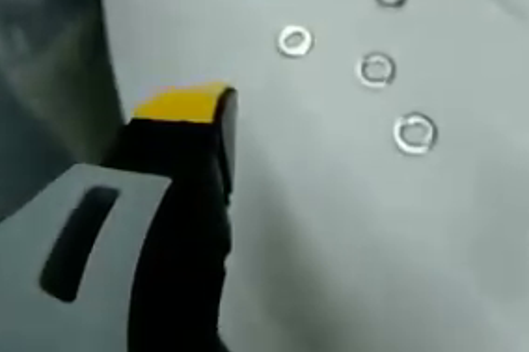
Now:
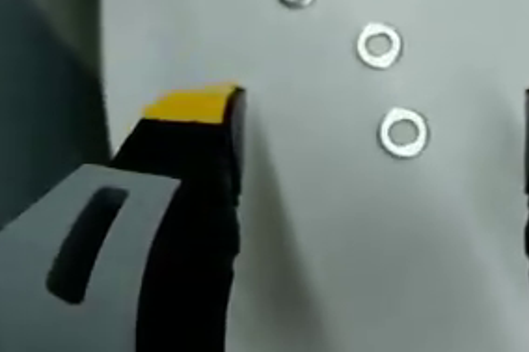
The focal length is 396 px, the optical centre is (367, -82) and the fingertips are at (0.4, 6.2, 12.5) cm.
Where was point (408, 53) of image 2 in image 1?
[400, 71]
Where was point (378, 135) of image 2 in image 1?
[392, 141]
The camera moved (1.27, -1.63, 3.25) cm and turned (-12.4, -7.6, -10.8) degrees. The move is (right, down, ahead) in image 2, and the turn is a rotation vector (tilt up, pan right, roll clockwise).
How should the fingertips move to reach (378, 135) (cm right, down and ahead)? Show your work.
Match in image 1: (392, 141)
Lens distortion: noticeable, but triangulation still works here
With the camera's turn undone = (392, 141) rotated by (12.4, 7.6, 10.8) degrees = (409, 46)
Shift in y = 46 − 135 = -89 px
Pixels from centre = 46 − (-82) = 128 px
Depth = (focal length × move down − pixels from centre × move ahead) / shift = (396 × (-1.63) − 128 × 3.25) / (-89) = (-645.48 − 416) / (-89) = -1061.48 / (-89) = 11.9 cm
Right of the camera ≈ 0.3 cm
Down from the camera ≈ 7.3 cm
From the fingertips = (right, down, depth) − fingertips = (0.3, 7.3, 11.9) − (0.4, 6.2, 12.5) = (-0.1, 1.1, -0.6) cm
Would closing now pinch that exact spot? maybe
